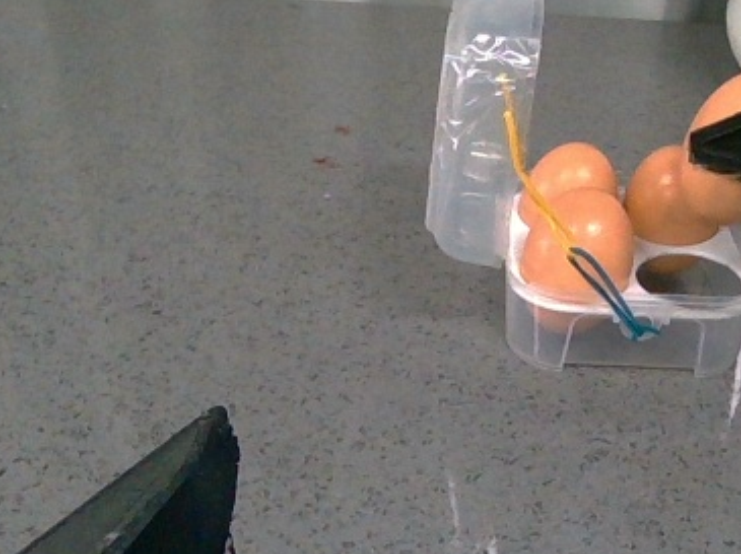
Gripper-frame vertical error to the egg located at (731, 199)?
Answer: Down 5.7 centimetres
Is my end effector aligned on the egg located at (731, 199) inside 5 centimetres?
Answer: No
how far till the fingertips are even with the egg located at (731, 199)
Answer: 19.1 centimetres
